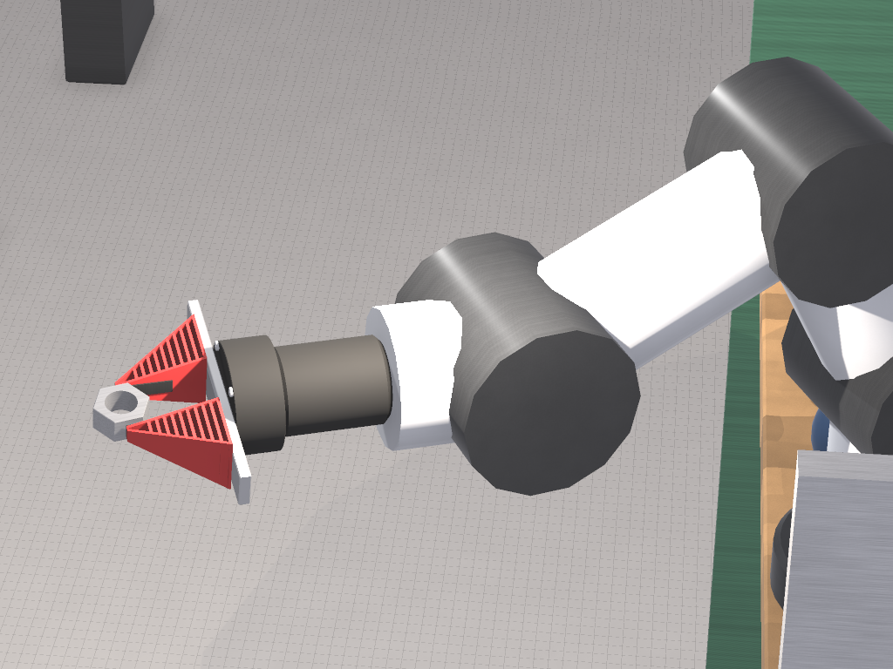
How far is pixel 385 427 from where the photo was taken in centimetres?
148.9

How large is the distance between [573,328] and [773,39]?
87.6 cm

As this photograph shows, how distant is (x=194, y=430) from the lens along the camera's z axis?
144.0cm

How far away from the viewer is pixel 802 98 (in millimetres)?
1519

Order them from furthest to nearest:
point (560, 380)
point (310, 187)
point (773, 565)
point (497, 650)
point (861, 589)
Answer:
1. point (310, 187)
2. point (497, 650)
3. point (773, 565)
4. point (560, 380)
5. point (861, 589)

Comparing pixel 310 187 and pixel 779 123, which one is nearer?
pixel 779 123

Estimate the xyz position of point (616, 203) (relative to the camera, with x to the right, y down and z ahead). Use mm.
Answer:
(230, -177, 3880)

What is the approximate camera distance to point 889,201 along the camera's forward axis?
1501 mm

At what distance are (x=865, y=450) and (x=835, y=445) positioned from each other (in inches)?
2.10

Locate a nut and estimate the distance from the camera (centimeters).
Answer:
(119, 401), 145.4 centimeters

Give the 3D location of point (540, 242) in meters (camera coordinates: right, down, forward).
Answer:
(0.124, -0.121, 3.788)

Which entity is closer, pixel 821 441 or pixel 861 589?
pixel 861 589

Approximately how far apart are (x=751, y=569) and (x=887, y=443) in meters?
0.95

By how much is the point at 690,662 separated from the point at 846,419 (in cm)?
146.1

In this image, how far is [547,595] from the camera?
3.13m

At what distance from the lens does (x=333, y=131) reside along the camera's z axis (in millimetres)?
4048

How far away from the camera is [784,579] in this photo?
1687mm

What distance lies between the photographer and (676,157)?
399.4cm
